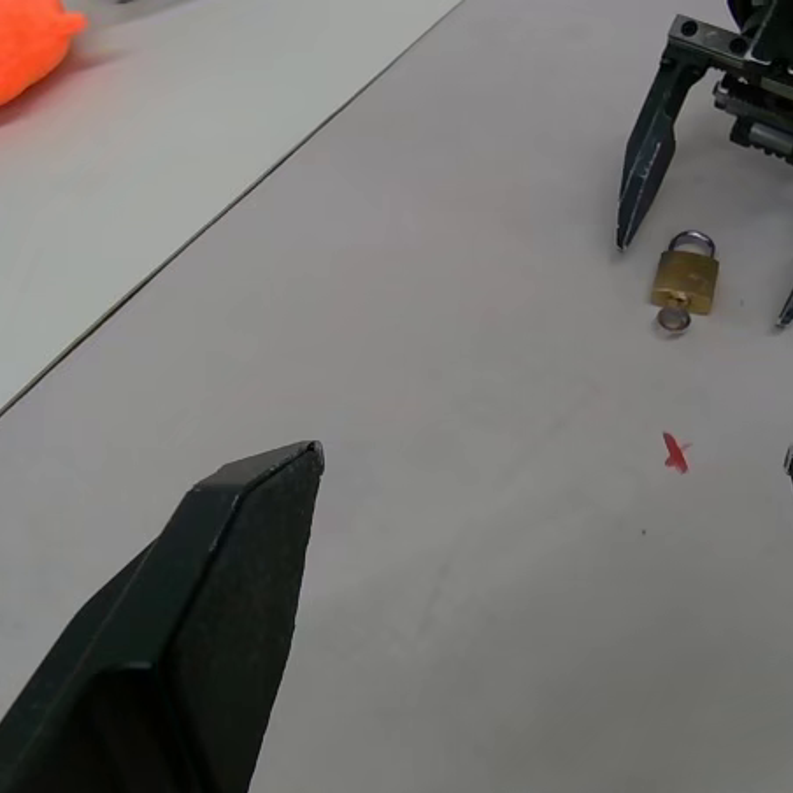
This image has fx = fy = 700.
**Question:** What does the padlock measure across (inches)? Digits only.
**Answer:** 0.9

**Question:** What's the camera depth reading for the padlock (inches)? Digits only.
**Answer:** 10.3

